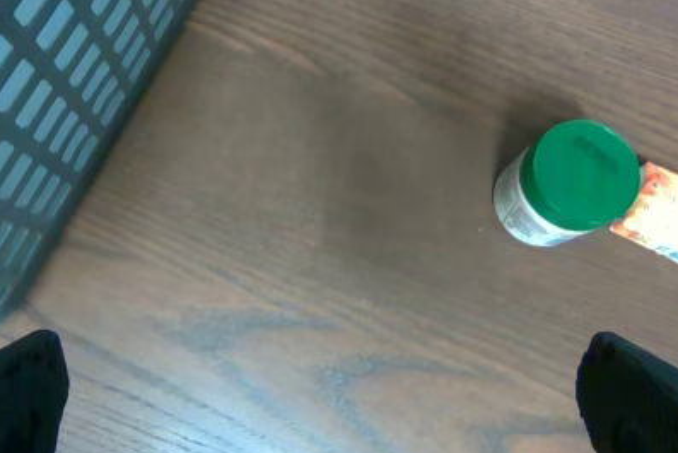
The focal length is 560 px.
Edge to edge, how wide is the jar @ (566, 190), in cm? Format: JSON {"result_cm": 6.3}
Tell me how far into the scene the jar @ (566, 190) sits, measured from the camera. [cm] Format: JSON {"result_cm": 33.0}
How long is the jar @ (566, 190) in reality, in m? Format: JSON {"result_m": 0.094}
